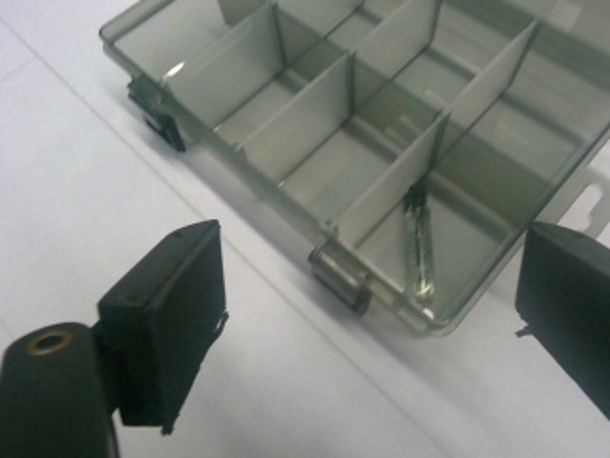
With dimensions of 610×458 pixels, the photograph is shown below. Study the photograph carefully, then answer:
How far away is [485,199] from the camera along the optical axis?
0.173 metres

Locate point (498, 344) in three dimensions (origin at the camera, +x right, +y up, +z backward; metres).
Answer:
(0.077, -0.046, -0.159)

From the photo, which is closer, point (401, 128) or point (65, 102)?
point (401, 128)

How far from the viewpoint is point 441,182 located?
18.6 cm

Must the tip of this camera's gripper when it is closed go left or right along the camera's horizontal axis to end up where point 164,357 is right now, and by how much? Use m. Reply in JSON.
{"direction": "left", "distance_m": 0.040}

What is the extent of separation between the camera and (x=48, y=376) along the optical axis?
2.32 inches

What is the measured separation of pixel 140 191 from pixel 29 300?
0.220 feet

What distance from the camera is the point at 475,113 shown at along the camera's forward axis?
187mm

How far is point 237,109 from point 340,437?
0.161m

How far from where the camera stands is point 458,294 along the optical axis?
0.168 metres

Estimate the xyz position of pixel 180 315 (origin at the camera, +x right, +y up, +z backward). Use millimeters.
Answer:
(-22, -16, -76)

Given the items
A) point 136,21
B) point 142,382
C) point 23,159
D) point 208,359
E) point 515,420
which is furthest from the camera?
point 23,159

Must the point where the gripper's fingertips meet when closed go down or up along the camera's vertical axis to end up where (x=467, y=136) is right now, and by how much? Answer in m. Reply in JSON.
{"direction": "up", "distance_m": 0.041}

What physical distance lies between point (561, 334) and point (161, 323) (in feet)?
0.251

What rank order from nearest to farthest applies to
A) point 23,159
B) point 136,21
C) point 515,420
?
point 515,420
point 136,21
point 23,159

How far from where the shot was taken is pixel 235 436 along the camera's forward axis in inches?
6.27

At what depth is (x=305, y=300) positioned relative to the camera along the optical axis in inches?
6.91

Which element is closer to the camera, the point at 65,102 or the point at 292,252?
the point at 292,252

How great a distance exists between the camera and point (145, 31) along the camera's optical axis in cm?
19.9

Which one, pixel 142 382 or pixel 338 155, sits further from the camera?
pixel 338 155

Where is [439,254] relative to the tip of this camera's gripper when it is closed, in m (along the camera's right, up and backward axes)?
(0.041, -0.005, -0.063)

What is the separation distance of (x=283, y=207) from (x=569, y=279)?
0.336ft

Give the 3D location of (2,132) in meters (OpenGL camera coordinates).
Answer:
(-0.161, 0.051, -0.231)

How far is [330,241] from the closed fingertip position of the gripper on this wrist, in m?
0.032

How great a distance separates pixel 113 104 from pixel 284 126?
0.114 meters

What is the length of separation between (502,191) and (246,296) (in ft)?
0.374

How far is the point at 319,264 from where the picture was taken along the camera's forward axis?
0.499 ft
